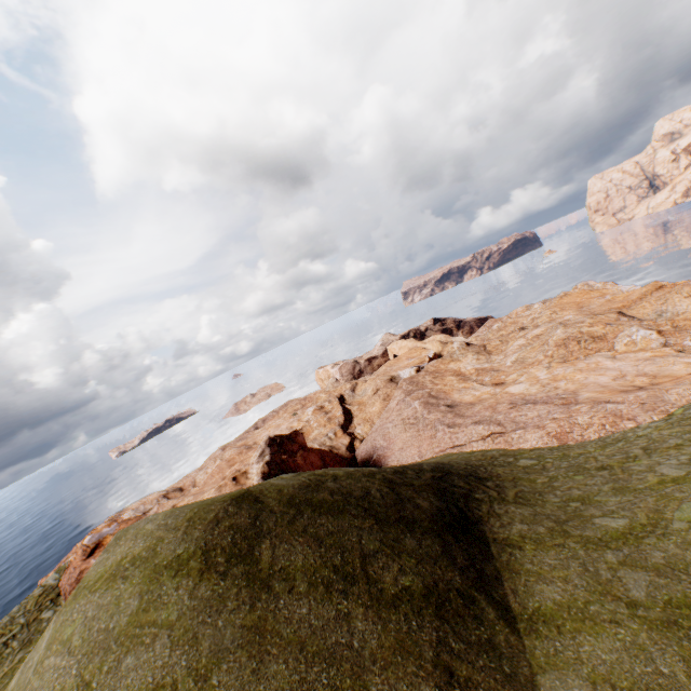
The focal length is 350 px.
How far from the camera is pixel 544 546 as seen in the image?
11367 mm

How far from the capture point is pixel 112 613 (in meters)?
9.25

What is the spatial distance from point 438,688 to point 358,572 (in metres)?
3.12

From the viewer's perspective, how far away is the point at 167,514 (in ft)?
40.0

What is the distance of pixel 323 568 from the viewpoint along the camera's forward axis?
9.88m

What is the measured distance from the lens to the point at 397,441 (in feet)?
125

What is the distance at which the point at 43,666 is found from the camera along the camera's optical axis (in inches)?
356

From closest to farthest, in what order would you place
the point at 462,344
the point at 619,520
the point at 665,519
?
1. the point at 665,519
2. the point at 619,520
3. the point at 462,344

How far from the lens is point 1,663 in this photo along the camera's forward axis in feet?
66.5

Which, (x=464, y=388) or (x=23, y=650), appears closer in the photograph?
(x=23, y=650)

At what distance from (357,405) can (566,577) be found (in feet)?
156

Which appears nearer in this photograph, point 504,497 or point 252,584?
point 252,584

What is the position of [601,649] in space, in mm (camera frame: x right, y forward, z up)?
(5816, 7836, -6893)

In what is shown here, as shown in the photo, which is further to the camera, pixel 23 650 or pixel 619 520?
pixel 23 650

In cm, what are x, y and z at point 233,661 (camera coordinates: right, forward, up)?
(-252, 778, -711)

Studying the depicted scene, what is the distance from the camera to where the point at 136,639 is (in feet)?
27.9

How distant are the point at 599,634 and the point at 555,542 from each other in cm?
354

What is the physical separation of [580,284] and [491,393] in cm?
5060

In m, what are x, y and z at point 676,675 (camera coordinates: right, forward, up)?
(6.75, 7.04, -6.72)

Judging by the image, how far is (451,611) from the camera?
8.95m

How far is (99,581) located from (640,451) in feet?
76.3

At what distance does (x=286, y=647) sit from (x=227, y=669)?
1315 millimetres

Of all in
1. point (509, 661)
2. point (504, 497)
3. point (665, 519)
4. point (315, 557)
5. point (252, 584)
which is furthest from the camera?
point (504, 497)
